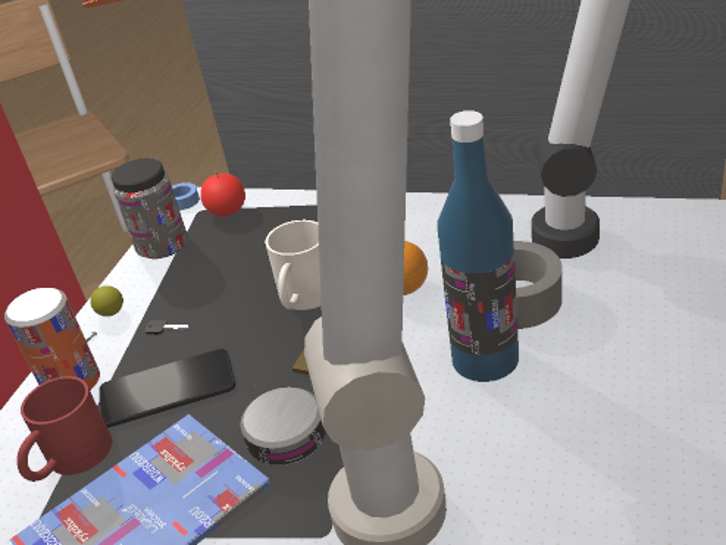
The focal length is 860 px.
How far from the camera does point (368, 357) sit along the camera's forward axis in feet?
2.169

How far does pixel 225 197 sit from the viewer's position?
1257 millimetres

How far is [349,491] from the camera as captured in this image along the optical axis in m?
0.804

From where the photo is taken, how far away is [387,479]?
745 millimetres

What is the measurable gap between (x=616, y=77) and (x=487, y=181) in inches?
22.31

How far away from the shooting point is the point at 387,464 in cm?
73.4

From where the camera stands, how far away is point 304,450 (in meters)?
0.880

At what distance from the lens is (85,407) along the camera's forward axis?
899mm

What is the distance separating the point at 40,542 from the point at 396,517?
13.68 inches

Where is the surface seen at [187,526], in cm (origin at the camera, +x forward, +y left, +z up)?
(83.3, 16.6, -24.2)

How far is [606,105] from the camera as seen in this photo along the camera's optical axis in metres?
1.313

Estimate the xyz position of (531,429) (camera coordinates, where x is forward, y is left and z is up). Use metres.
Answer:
(0.876, -0.173, -0.161)

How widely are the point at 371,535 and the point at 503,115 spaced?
2.648ft

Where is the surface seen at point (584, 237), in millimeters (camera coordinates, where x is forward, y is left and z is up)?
(1075, -279, 44)

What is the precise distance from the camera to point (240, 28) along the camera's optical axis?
140.2 cm
